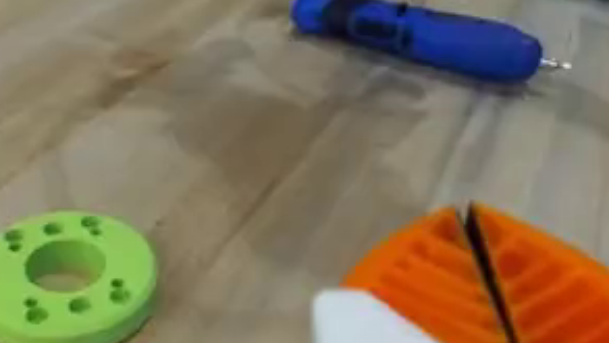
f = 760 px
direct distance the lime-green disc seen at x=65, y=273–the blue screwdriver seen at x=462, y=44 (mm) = 364
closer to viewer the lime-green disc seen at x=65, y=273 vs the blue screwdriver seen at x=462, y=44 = lime-green disc
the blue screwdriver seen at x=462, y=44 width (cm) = 4
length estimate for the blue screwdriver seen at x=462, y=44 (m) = 0.24
